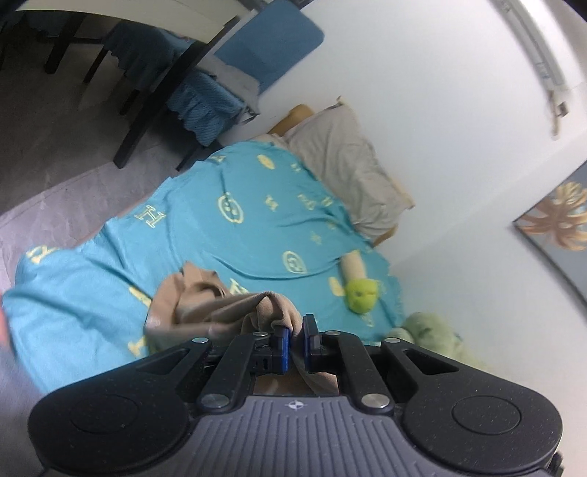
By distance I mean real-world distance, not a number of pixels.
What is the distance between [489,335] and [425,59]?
1.374 m

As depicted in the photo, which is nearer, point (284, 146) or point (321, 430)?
point (321, 430)

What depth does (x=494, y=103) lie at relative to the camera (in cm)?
107.5

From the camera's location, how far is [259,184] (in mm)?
769

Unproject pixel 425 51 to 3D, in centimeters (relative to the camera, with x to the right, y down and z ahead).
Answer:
(68.2, -106.6, 102.4)

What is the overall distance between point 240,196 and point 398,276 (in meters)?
1.229

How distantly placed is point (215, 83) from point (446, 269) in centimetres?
143.0

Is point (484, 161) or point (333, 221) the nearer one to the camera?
point (333, 221)

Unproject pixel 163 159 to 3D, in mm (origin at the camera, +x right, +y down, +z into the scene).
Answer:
(-617, -434, 1098)

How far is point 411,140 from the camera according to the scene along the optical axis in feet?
4.191

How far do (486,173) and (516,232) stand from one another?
1.386ft

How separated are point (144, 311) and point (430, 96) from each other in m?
1.531

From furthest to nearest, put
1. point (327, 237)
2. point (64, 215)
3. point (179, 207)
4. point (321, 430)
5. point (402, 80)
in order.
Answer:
point (402, 80) → point (327, 237) → point (64, 215) → point (179, 207) → point (321, 430)

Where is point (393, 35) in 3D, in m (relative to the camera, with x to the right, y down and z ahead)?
(0.503, -1.132, 1.010)

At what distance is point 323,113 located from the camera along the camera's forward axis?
1.159m

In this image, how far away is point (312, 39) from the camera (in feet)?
3.504

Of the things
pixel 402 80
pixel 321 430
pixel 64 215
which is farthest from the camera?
pixel 402 80

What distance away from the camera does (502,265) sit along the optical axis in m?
1.041

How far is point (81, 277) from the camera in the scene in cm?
24.0

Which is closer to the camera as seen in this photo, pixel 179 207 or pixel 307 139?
pixel 179 207

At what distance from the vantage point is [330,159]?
119.0 centimetres

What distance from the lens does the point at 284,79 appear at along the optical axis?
47.59 inches

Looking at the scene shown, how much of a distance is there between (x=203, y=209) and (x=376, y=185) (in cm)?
99.8
